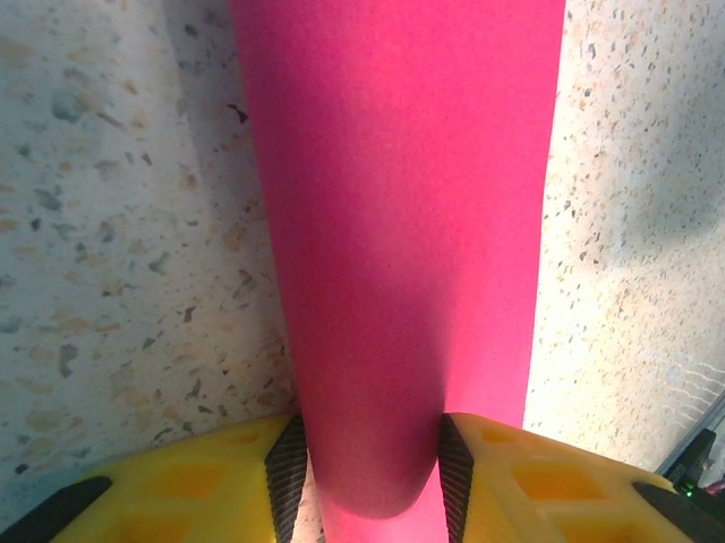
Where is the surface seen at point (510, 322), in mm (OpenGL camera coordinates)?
(43, -15, -129)

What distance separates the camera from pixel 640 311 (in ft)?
0.68

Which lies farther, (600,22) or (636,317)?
(636,317)

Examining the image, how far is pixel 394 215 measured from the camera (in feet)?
0.25

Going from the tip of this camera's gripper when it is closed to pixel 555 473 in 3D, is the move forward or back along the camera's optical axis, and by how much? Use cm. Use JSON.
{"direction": "back", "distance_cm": 2.5}

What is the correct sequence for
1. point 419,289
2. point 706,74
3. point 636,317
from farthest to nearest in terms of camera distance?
point 636,317 → point 706,74 → point 419,289

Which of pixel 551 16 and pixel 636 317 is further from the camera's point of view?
pixel 636 317

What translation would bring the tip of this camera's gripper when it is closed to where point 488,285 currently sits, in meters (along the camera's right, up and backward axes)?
(0.031, 0.030, -0.019)

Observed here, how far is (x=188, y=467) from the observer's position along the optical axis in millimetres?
69

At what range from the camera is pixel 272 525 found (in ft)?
0.24

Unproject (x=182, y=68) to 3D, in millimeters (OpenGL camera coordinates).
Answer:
(-25, 28, -60)

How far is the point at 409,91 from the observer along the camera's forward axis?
71mm

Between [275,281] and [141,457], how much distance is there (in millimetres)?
35

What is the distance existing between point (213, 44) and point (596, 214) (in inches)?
5.29

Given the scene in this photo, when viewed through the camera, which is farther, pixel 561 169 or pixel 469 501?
pixel 561 169

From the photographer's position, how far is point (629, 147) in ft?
0.49

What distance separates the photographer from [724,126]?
20.2 centimetres

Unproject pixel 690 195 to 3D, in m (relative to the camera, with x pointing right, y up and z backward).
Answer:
(0.152, 0.035, -0.202)

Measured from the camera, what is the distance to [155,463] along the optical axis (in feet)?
0.22

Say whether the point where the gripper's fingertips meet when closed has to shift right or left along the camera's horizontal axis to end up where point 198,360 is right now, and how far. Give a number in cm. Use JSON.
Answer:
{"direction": "left", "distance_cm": 2.9}

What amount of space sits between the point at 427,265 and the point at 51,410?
65 mm

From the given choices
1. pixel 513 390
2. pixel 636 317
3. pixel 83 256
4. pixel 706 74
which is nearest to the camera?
pixel 83 256

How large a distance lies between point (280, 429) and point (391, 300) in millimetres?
31

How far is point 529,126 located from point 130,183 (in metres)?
0.09

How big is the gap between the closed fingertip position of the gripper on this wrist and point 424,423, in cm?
1.2

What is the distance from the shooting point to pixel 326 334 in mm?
76

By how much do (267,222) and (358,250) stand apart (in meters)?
0.02
